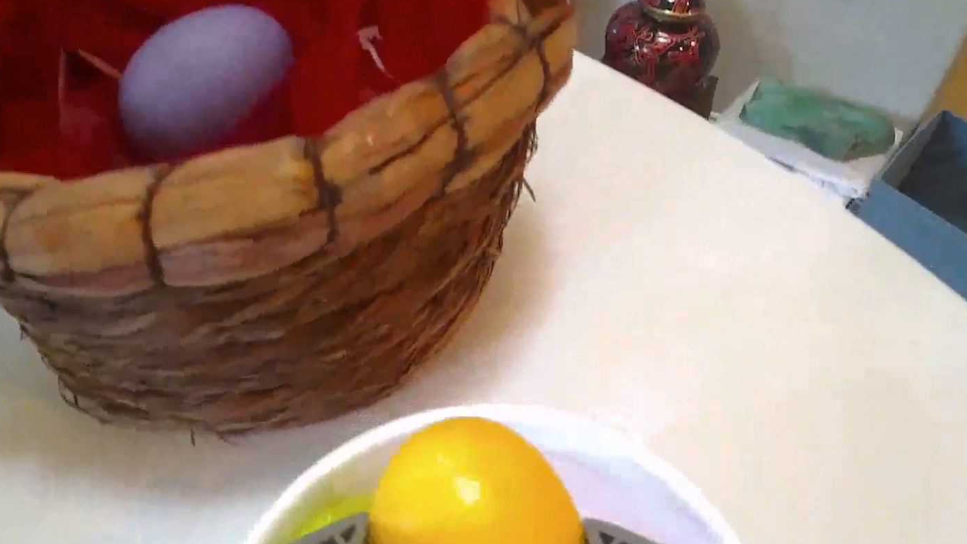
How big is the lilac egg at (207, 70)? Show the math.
Physical size: about 5.4 cm
Edge pixels: (127, 139), (271, 16)
Apparent size = sqrt((271 - 127)^2 + (139 - 16)^2) = 189 px
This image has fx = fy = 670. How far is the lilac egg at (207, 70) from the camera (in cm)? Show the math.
Depth = focal length * physical size / apparent size = 670 * 5.4 / 189 = 19.1 cm
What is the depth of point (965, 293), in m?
1.05
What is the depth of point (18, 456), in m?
0.24
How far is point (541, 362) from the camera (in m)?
0.27
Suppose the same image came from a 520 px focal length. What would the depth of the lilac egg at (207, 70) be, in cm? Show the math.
Depth = focal length * physical size / apparent size = 520 * 5.4 / 189 = 14.9 cm
